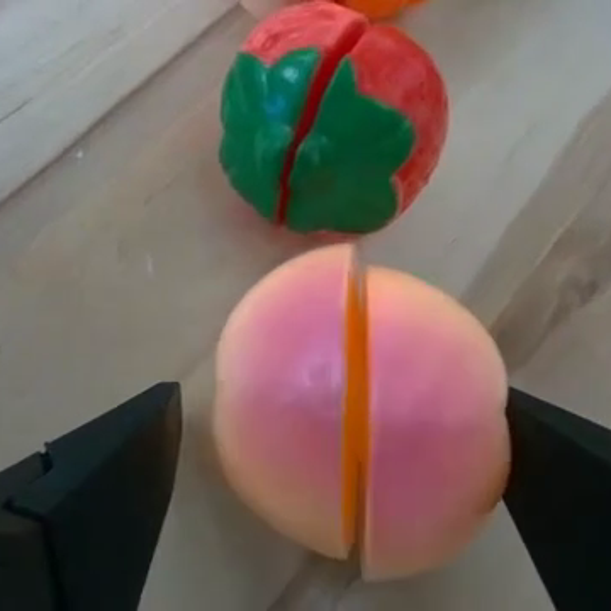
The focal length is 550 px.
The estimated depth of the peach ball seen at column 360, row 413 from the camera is 3 inches.
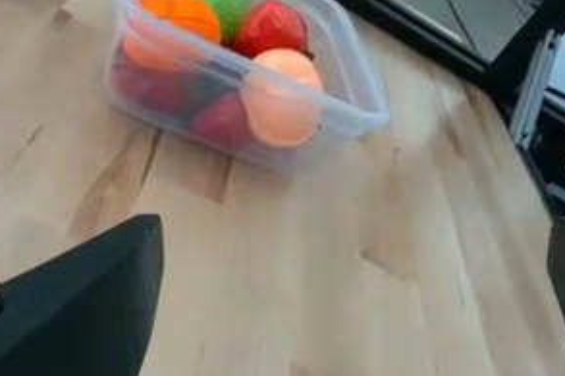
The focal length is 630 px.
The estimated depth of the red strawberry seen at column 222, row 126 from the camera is 13 inches.
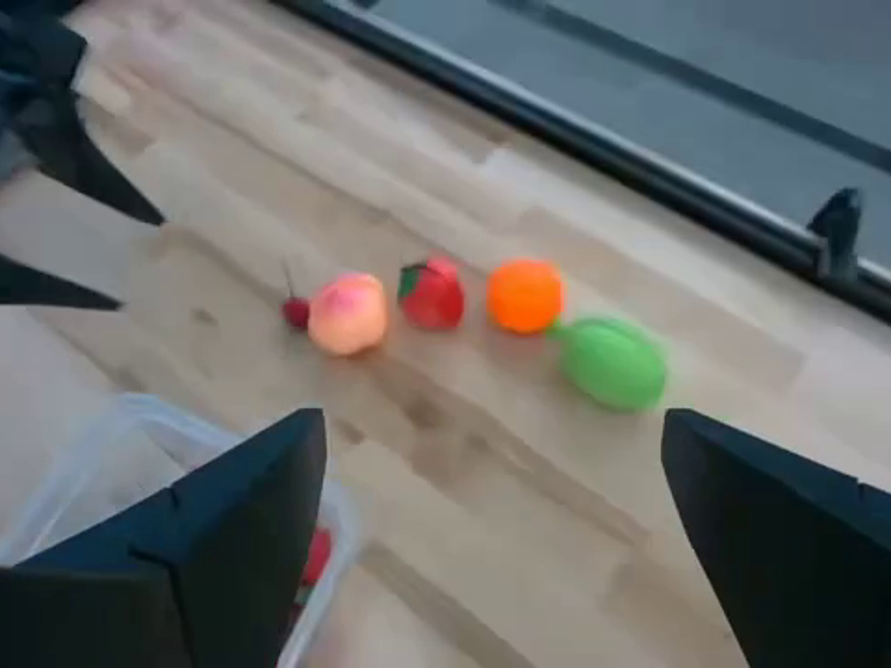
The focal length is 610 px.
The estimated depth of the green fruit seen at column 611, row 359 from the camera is 15 inches.
